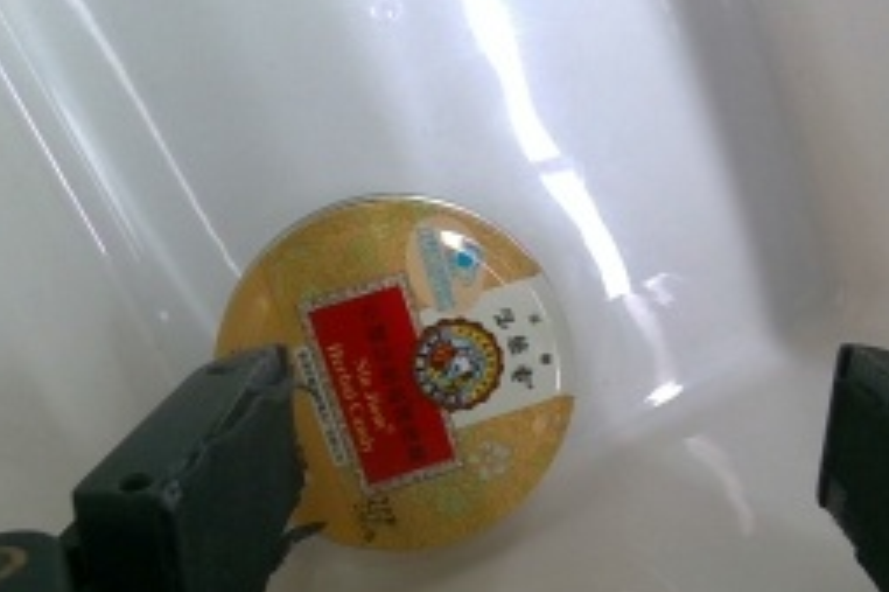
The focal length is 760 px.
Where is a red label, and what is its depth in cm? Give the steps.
Location: (397, 369)
Edges: (351, 295), (409, 472)
Apparent span = sqrt((409 - 351)^2 + (472 - 295)^2) = 186 px
Physical span ≈ 3.7 cm
Depth = focal length * physical span / apparent span = 760 * 3.7 / 186 = 15.1 cm
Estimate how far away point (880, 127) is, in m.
0.169
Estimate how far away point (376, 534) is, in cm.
15.4
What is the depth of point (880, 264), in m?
0.178
